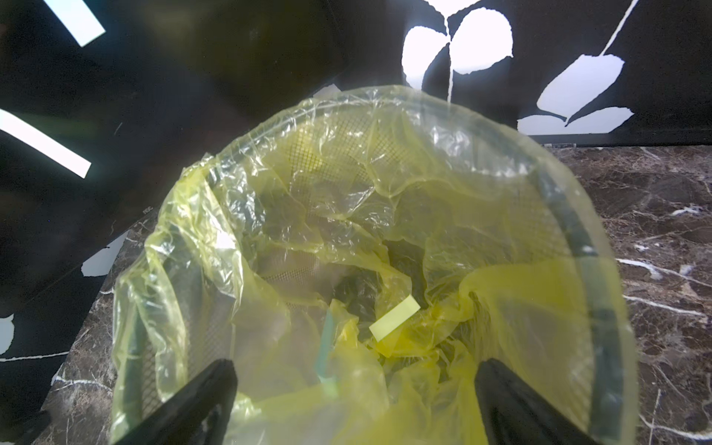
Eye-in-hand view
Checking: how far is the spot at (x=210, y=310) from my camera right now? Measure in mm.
174 mm
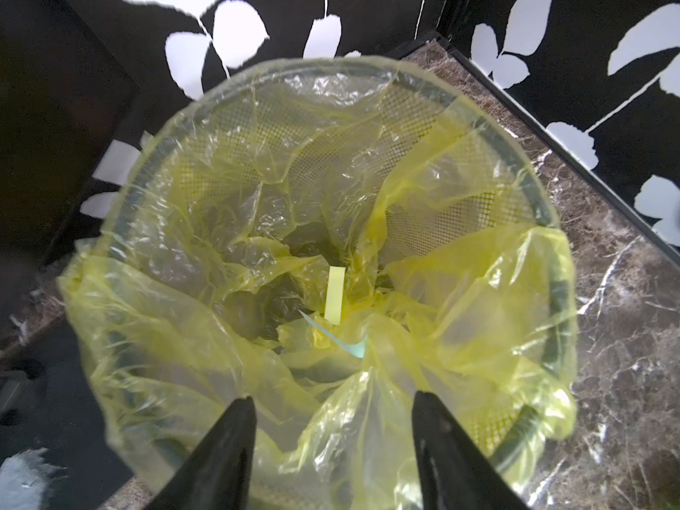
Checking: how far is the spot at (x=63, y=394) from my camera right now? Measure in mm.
347 mm
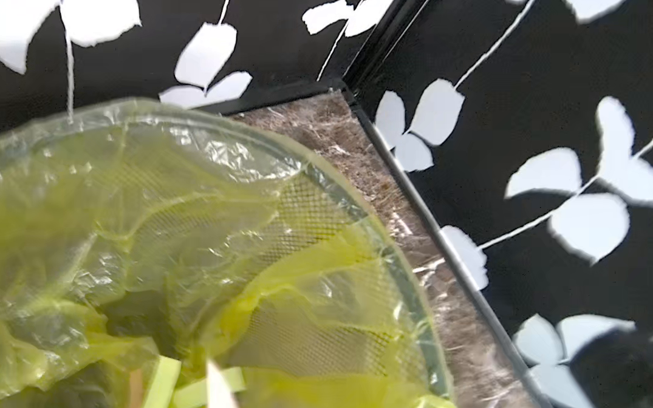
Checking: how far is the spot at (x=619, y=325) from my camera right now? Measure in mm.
565 mm
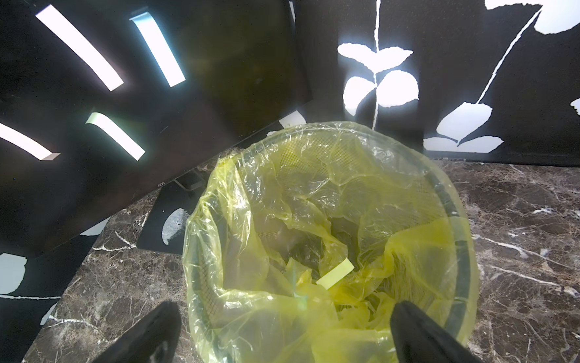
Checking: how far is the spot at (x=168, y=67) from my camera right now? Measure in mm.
265 mm
